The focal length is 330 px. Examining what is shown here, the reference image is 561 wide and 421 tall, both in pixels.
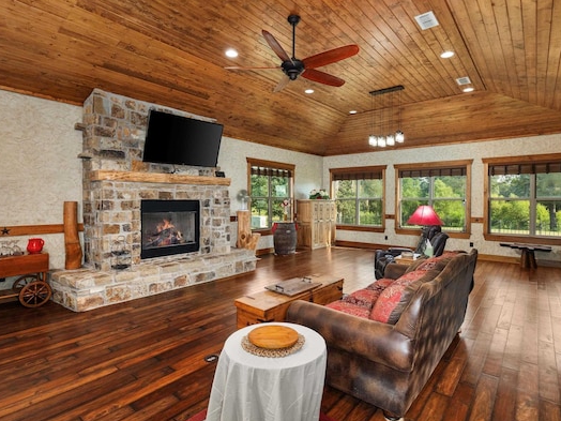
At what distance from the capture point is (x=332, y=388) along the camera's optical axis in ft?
8.13

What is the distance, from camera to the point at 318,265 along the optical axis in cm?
701

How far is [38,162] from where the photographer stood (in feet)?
15.3

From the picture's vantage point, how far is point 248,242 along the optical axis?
6945mm

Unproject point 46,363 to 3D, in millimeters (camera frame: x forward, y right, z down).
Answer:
(2829, -2014, 1318)

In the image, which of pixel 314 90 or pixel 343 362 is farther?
pixel 314 90

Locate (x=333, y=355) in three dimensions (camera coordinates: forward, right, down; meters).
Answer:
(2.33, 0.38, 1.03)

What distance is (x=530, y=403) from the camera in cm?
230

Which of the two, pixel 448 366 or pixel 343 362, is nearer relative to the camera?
pixel 343 362

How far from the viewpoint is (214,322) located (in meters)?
3.76

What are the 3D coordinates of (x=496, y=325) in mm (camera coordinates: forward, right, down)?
(3741, 2459, 1305)

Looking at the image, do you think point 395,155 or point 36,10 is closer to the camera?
point 36,10

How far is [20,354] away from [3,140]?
2914 millimetres

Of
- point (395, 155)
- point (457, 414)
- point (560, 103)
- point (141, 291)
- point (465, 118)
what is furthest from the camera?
point (395, 155)

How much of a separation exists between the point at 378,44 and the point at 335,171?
5935 mm

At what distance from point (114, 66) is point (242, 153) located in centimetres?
365

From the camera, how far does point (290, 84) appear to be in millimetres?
6004

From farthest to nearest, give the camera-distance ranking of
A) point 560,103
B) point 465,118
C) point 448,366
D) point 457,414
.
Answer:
point 465,118 → point 560,103 → point 448,366 → point 457,414

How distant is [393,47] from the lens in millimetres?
4453

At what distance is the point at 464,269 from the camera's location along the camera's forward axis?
295 cm

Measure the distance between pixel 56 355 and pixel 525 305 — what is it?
5497 mm

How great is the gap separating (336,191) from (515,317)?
265 inches

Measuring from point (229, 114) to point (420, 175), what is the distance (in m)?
5.23
